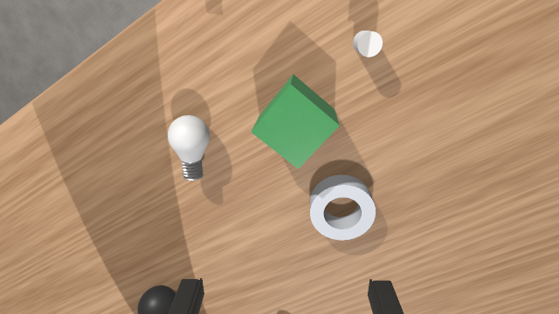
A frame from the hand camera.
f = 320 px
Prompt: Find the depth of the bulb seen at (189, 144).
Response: Depth: 246 mm.

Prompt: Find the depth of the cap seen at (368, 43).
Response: Depth: 214 mm.

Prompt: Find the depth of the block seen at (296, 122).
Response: Depth: 220 mm.

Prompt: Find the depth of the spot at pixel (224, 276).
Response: Depth: 337 mm.

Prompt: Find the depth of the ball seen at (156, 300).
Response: Depth: 319 mm.

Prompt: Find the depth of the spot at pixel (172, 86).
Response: Depth: 262 mm.

